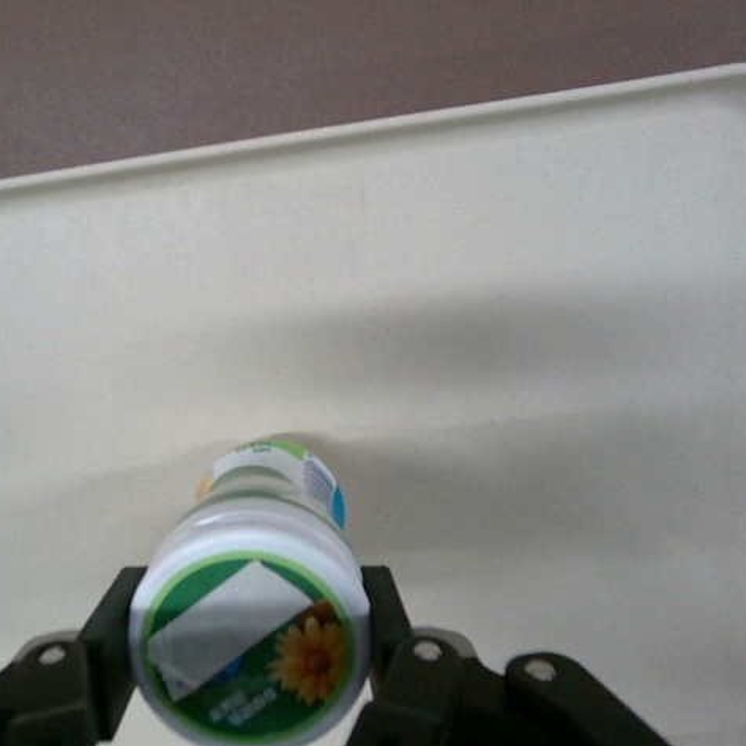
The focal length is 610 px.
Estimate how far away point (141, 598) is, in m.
0.126
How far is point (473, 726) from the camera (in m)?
0.095
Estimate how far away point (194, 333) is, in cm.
21.9
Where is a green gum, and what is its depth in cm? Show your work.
Position in the image: (249, 630)
Edges: (133, 596), (368, 596)
Size in the image = 368 − 133 = 235 px
True size ≈ 4.9 cm
Distance from the camera = focal length × true size ÷ size in the image = 610 × 4.9 ÷ 235 = 12.7 cm
